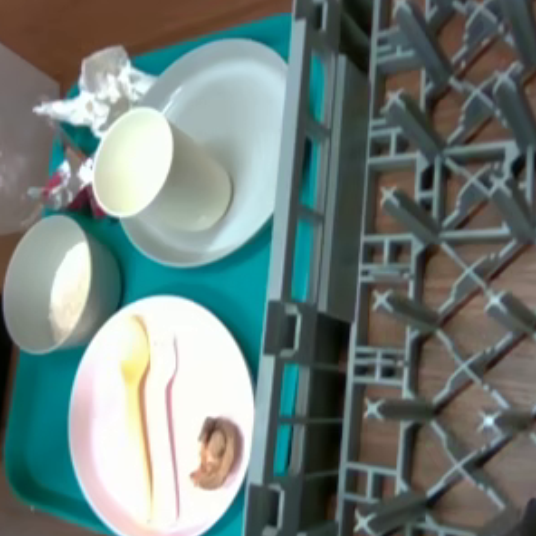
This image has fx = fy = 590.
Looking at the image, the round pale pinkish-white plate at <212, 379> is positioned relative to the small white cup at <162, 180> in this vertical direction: down.
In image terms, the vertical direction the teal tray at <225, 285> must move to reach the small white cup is up.
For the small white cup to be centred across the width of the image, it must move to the right.
